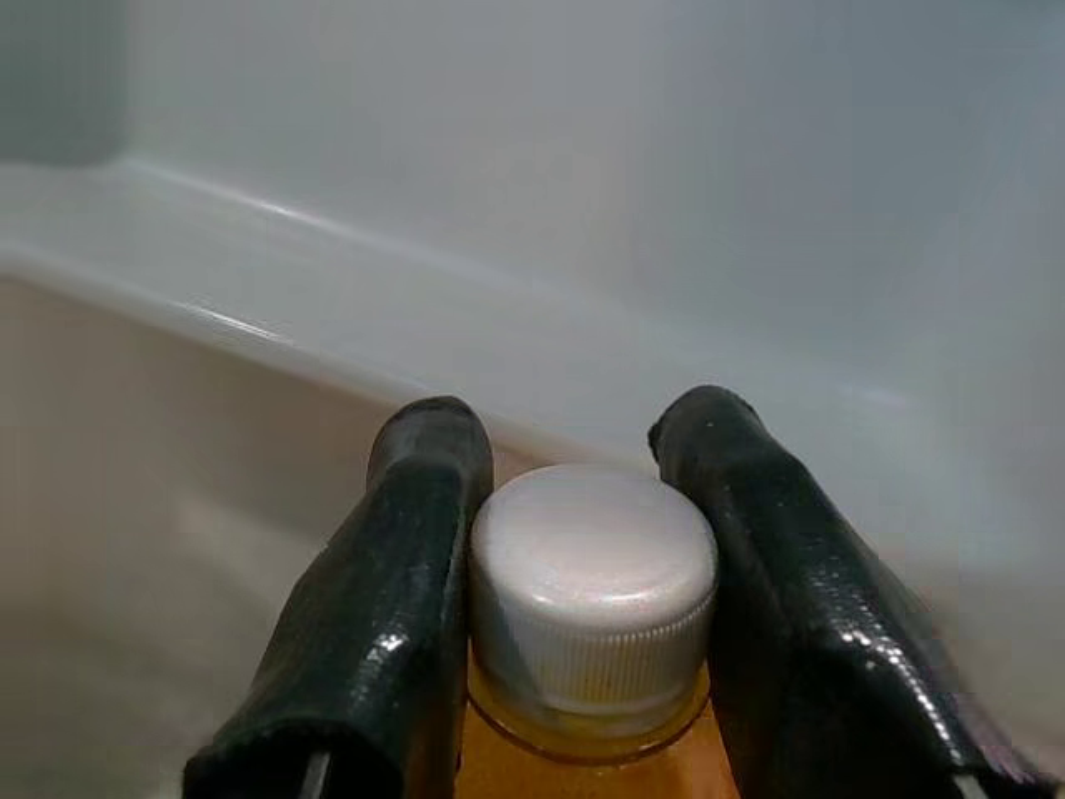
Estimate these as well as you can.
**Question:** Check whether the width of the white cap is under 0.48 inches. Format: JSON
**Answer:** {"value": false}

